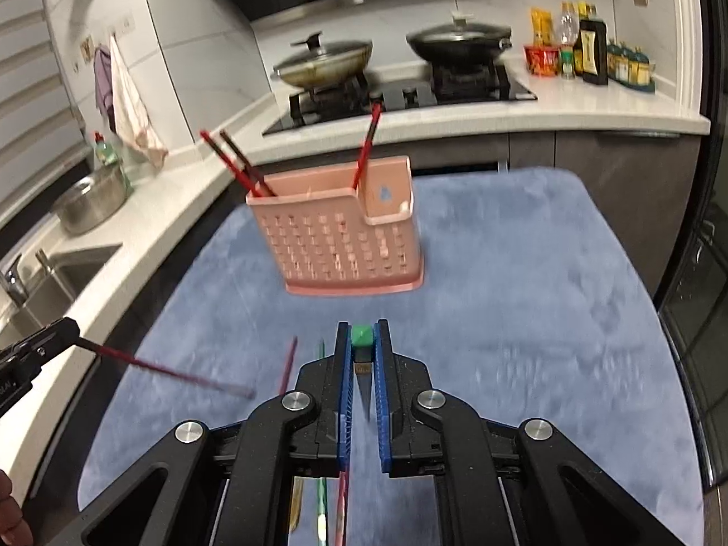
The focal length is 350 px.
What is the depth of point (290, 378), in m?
0.356
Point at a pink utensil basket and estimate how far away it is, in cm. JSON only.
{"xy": [335, 239], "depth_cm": 39.0}
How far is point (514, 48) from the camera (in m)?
1.059
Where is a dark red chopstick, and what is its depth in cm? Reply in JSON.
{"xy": [369, 139], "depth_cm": 37.5}
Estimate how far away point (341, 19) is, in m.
1.099
